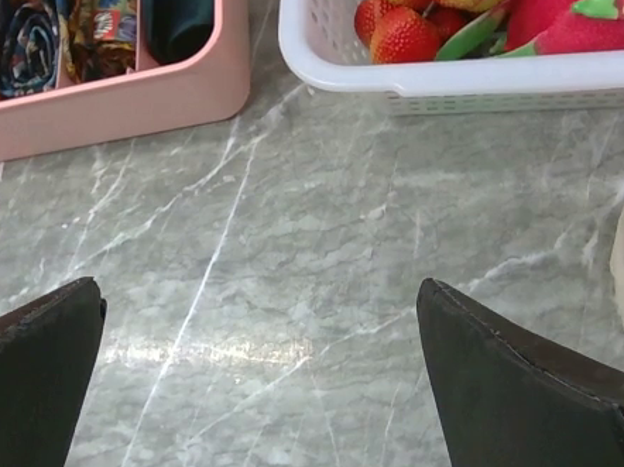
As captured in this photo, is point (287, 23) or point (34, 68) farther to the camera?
point (34, 68)

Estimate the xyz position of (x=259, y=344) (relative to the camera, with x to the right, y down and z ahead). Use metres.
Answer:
(-0.033, 0.069, 0.346)

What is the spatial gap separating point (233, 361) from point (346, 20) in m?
0.223

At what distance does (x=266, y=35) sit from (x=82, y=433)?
12.11 inches

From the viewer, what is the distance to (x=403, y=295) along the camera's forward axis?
336mm

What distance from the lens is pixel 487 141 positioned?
352mm

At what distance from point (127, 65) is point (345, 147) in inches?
6.34

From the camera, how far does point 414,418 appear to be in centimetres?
31.5

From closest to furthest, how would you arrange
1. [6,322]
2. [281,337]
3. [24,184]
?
[6,322]
[281,337]
[24,184]

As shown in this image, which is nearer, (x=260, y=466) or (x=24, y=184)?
(x=260, y=466)

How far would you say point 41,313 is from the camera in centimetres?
11.1

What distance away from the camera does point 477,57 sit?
34.7 centimetres

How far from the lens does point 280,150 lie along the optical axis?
38.3 cm

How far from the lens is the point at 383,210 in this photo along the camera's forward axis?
0.354m

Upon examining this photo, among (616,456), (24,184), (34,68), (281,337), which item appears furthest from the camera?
(24,184)

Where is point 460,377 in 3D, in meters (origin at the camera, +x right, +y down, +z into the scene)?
(0.031, 0.030, 0.120)

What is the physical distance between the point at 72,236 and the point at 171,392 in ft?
0.465

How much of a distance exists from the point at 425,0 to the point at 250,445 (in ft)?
0.890

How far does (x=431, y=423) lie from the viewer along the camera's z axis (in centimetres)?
31.3

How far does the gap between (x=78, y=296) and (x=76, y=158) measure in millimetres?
326

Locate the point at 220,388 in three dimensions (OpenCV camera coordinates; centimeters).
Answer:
(-5.7, 9.6, 34.4)

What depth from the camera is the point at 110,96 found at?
342 millimetres

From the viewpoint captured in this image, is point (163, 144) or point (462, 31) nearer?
point (462, 31)
